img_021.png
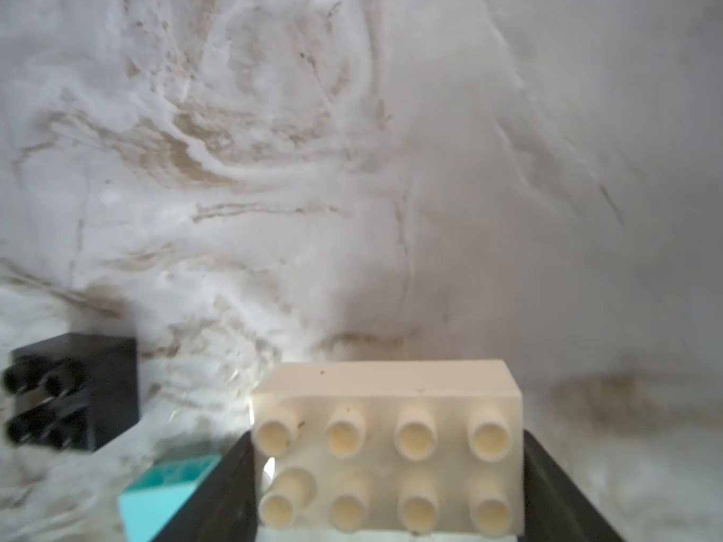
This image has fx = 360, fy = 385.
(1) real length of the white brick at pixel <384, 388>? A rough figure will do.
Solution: around 6 cm
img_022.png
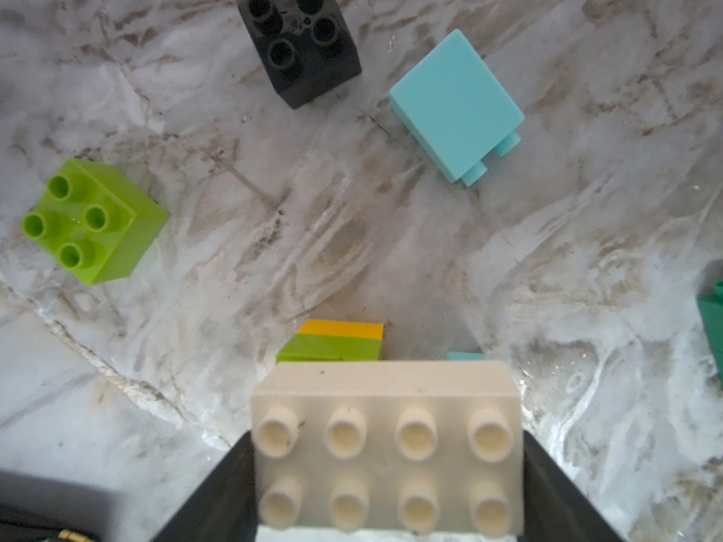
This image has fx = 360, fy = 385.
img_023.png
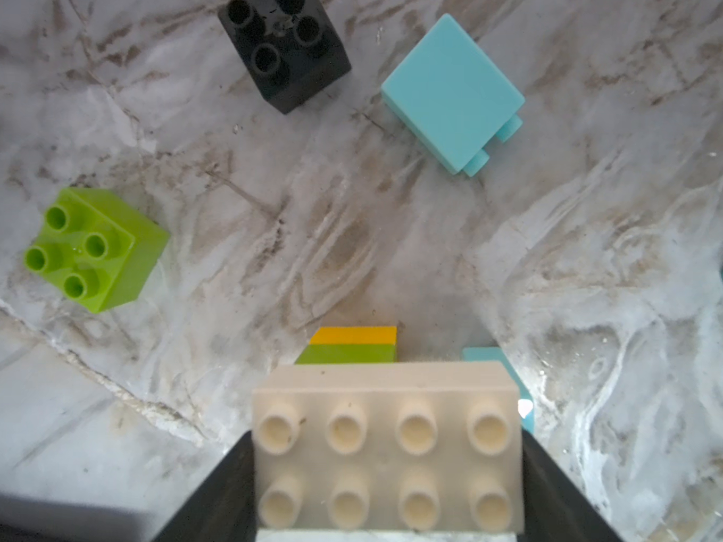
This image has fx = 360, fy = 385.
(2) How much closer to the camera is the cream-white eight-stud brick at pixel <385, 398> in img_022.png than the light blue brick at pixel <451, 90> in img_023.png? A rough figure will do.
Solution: 4 cm
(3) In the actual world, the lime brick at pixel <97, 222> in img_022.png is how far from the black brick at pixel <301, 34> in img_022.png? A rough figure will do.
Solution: around 9 cm
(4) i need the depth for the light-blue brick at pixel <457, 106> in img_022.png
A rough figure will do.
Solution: around 13 cm
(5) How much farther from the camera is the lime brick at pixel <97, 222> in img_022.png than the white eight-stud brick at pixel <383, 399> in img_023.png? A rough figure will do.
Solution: 4 cm
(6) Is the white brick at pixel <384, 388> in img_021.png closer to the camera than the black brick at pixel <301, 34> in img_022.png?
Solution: yes
